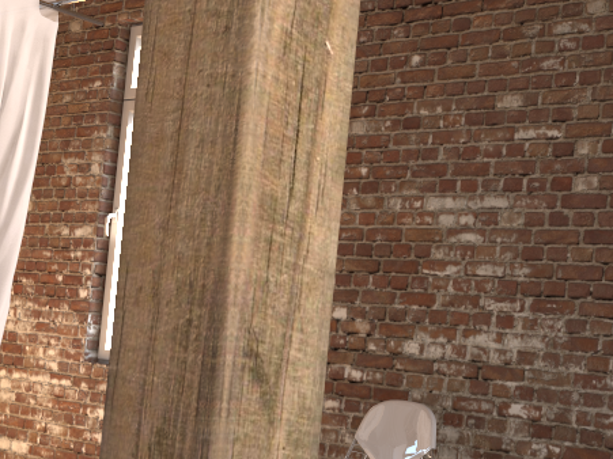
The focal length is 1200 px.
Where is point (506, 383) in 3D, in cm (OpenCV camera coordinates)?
(77, 59, 461)

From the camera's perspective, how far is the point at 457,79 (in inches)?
195

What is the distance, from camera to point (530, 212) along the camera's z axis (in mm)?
4645

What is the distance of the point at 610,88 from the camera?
4.50 m

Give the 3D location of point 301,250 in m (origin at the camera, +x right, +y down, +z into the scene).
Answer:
(-0.01, 0.04, 2.13)

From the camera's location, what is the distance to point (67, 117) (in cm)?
653

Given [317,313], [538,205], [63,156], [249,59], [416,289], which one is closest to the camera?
[249,59]

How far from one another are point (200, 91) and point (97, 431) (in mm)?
4253

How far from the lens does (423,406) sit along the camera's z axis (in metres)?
4.68

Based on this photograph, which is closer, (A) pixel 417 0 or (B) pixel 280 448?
(B) pixel 280 448

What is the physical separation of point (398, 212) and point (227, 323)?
3094mm

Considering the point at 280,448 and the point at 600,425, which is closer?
the point at 280,448

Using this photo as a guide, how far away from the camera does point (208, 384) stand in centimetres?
199

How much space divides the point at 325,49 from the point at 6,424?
4.88m

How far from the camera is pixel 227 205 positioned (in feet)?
6.61

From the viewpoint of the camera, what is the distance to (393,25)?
518 cm

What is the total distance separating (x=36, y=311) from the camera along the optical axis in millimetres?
6486

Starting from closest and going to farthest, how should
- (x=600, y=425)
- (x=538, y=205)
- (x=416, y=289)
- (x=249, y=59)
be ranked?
(x=249, y=59)
(x=600, y=425)
(x=538, y=205)
(x=416, y=289)

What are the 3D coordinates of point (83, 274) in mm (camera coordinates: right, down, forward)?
(-1177, 241, 6277)

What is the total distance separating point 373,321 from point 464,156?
779mm

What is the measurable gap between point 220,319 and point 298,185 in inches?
11.6

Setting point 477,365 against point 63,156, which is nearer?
point 477,365

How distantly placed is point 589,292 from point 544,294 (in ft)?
0.59
